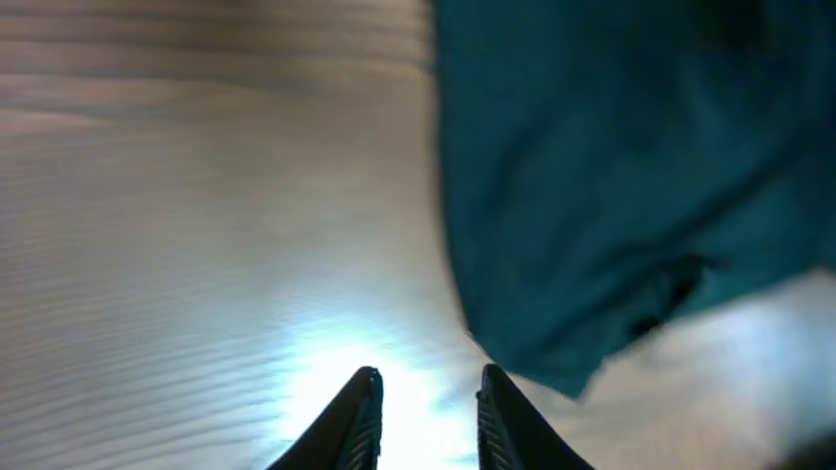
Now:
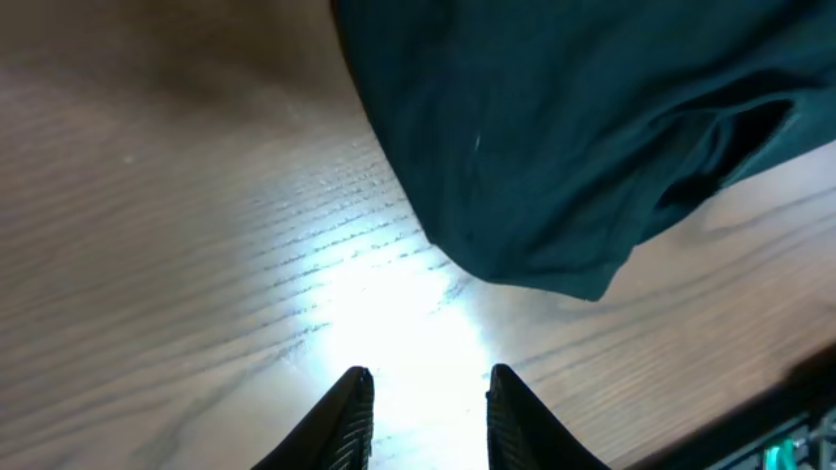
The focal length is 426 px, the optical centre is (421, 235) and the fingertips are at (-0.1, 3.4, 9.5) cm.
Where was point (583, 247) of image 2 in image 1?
[572, 355]
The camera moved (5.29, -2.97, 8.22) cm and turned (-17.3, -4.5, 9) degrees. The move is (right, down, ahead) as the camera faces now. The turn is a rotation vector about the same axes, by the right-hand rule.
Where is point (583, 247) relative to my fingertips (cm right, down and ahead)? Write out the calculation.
In image 1: (572, 355)
Lens distortion: small
With the camera's turn undone = (572, 355) rotated by (17.3, 4.5, -9) degrees = (613, 198)
Parallax in y = 198 - 247 = -49 px
Pixels from centre = 198 - 235 = -37 px
Depth = (focal length * move down - pixels from centre * move ahead) / parallax = (426 * (-2.97) - (-37) * 8.22) / (-49) = (-1265.22 - (-304.14)) / (-49) = -961.08 / (-49) = 19.6 cm
Right of the camera = (x - centre x) * depth / focal length = (583 - 421) * 19.6 / 426 = 7.5 cm
Down from the camera = (y - centre y) * depth / focal length = (247 - 235) * 19.6 / 426 = 0.6 cm
Offset = (right, down, depth) - fingertips = (7.5, 0.6, 19.6) - (-0.1, 3.4, 9.5) = (7.6, -2.8, 10.1) cm
Is that point where the fingertips would close? no
